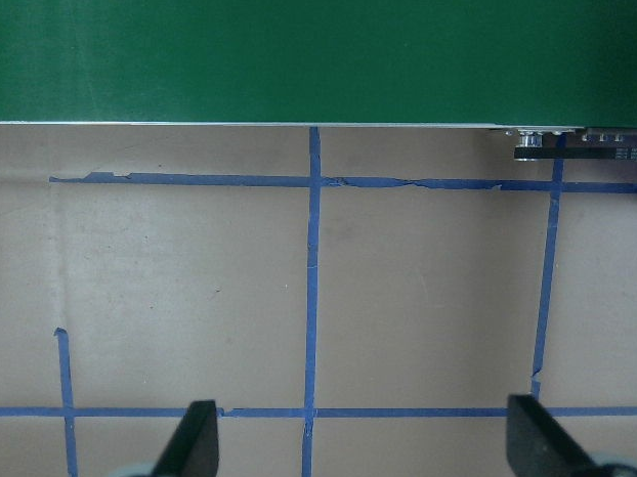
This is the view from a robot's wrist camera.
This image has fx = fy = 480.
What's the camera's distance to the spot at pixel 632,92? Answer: 38.0 cm.
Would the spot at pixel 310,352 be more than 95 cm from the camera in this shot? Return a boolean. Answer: False
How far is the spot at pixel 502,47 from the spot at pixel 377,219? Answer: 18.5 cm.
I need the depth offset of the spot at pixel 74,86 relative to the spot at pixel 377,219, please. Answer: -9.9 cm.
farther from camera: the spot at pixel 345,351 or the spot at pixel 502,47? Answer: The spot at pixel 345,351.
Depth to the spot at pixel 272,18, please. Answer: 36.7 cm.
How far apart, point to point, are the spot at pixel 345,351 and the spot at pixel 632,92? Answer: 34.5 cm.
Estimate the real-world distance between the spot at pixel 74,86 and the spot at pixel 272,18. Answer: 16.3 cm.
